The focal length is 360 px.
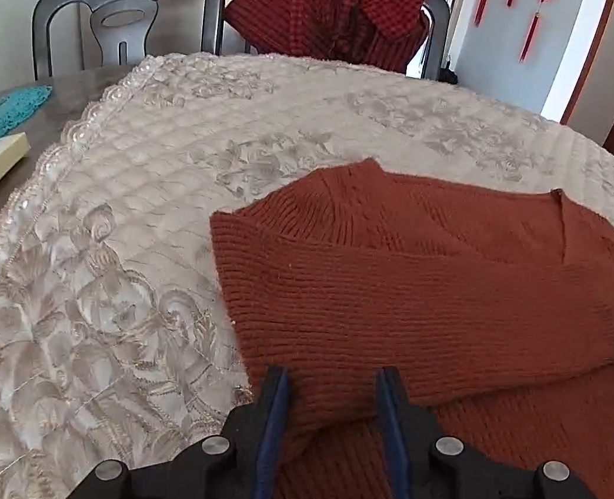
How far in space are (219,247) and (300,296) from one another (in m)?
0.044

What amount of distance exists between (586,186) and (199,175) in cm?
42.5

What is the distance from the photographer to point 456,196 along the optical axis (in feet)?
0.820

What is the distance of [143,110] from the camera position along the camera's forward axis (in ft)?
1.036

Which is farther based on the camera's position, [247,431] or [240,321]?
[240,321]

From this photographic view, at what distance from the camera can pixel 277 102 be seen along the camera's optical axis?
0.350 m

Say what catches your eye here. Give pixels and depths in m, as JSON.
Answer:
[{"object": "grey chair", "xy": [129, 19], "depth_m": 0.537}]

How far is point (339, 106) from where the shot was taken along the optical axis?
1.188ft

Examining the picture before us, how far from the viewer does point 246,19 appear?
649 millimetres

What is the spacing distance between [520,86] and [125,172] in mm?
2730

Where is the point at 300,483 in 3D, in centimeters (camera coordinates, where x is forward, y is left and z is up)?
(10.1, 0.3, -7.6)

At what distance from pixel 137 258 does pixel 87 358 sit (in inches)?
2.46

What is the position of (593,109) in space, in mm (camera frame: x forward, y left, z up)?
(1930, -2085, 1110)

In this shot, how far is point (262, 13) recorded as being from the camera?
0.639 meters

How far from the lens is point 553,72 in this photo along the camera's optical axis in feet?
5.682

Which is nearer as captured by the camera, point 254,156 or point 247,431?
point 247,431

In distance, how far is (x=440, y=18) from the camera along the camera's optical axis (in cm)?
67.6

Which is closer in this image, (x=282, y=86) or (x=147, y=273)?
(x=147, y=273)
